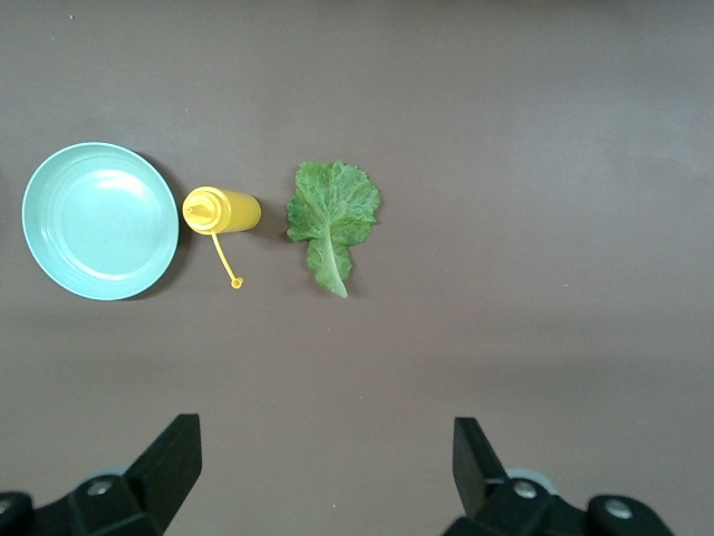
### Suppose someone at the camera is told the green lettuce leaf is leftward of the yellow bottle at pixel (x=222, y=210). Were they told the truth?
No.

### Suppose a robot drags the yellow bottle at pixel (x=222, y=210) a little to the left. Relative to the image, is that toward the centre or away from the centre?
Away from the centre.

